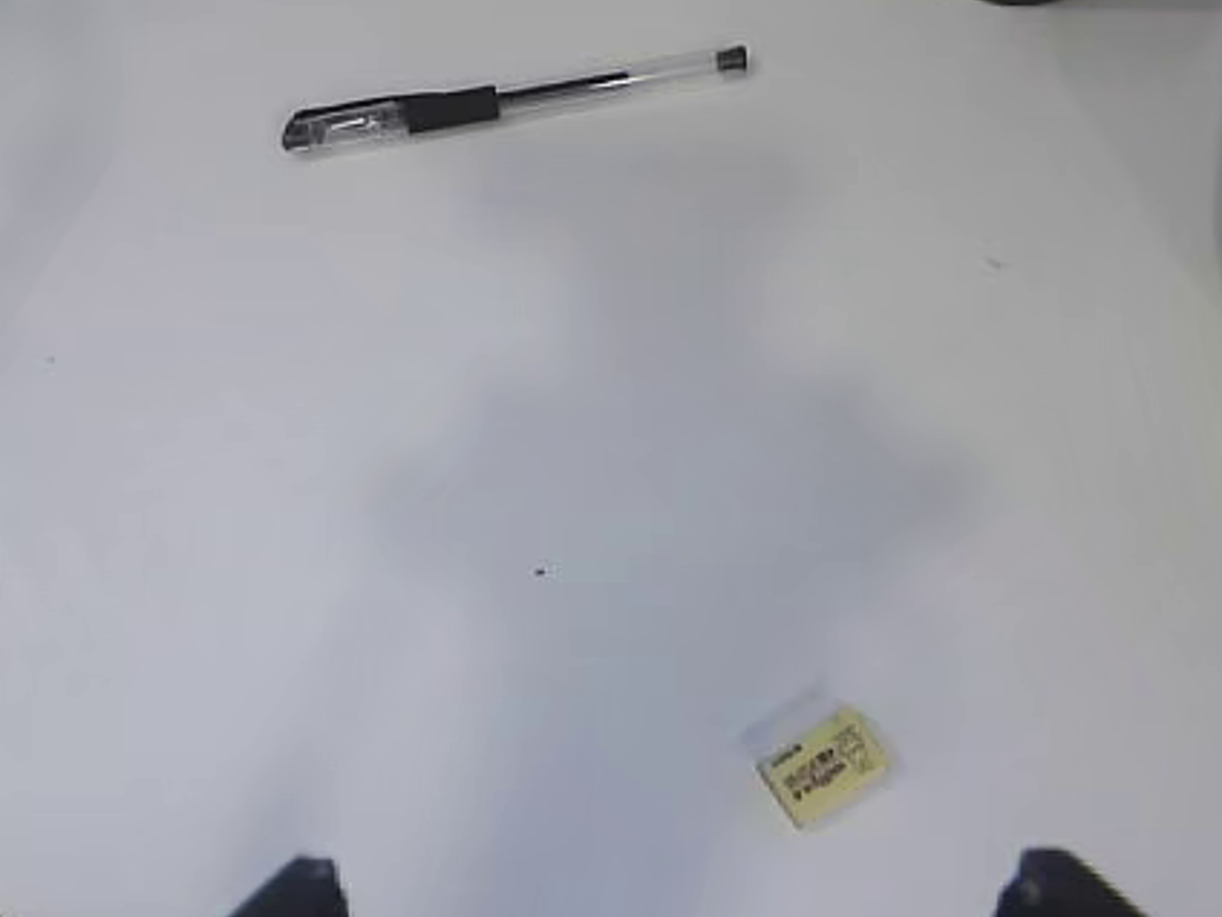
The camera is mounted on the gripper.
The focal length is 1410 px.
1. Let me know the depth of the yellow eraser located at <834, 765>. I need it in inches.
16.1 in
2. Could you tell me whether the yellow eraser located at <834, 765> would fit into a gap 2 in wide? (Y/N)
Y
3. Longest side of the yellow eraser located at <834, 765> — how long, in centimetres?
3.4 cm
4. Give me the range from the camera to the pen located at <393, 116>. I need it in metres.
0.450 m
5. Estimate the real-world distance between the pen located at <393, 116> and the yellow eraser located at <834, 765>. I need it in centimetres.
24.6 cm
